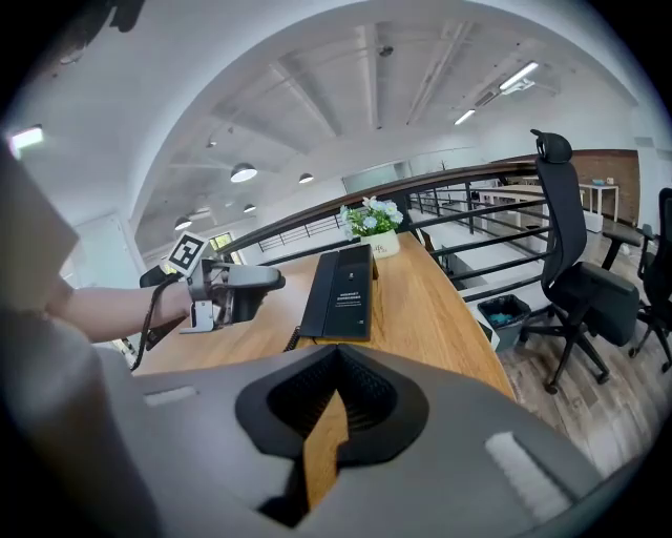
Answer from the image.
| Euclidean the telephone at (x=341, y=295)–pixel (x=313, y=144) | 5.6 meters |
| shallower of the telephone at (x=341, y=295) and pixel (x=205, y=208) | The telephone at (x=341, y=295) |
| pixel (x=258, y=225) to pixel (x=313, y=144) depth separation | 1.8 meters |
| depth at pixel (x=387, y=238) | 0.5 meters |
